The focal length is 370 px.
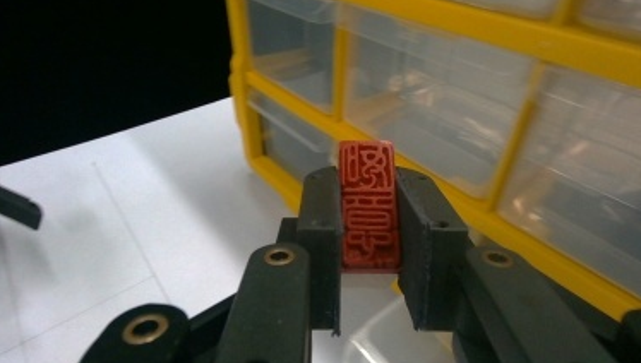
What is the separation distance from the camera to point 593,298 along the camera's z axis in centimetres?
15.9

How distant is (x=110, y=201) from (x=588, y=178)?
0.395 m

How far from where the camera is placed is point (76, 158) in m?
0.433

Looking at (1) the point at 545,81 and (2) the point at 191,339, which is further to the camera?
(1) the point at 545,81

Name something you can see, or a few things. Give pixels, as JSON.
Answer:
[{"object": "clear drawer", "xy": [389, 336]}]

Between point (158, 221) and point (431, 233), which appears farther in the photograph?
point (158, 221)

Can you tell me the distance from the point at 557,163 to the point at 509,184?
0.024 m

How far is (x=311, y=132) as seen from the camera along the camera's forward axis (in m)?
0.289

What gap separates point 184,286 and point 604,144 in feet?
0.948

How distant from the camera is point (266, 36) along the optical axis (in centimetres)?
30.0

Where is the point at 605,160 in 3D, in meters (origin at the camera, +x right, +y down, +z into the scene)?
(0.114, -0.009, 0.145)

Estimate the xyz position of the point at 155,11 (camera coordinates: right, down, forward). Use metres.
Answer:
(-0.379, -0.391, 0.859)

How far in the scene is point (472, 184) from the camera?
0.640ft

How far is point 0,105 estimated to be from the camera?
2.424 ft

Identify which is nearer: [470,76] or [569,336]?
[569,336]

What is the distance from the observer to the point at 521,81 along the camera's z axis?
157mm

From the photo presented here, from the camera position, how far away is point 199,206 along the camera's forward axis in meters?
0.372

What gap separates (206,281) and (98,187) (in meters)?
0.183
